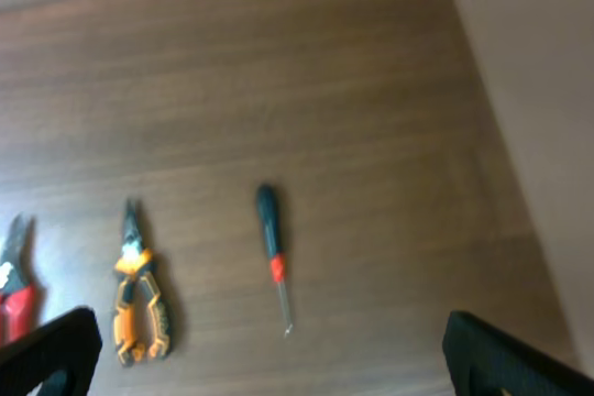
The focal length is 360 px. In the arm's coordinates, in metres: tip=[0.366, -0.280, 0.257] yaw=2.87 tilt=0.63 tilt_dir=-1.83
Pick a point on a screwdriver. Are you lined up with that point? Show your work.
Screwdriver: pixel (267, 205)
Where the gripper would land, going straight down: (275, 285)
Offset right in the image ≈ -0.009 m
Offset up in the image ≈ 0.082 m
Image right, in the arm's axes = (cos(yaw), sin(yaw)) = (cos(2.87), sin(2.87)) = (-0.963, 0.268)
Image up, in the arm's axes = (-sin(yaw), cos(yaw)) = (-0.268, -0.963)
Move = offset right × image right + offset up × image up = -0.009 × (-0.963, 0.268) + 0.082 × (-0.268, -0.963) = (-0.013, -0.081) m
New position = tip + move = (0.366, -0.280) + (-0.013, -0.081) = (0.353, -0.361) m
Distance to move = √((-0.013)² + (-0.081)²) = 0.082 m
Lined up (within 0.02 m)? 0.082 ≥ 0.02, so no
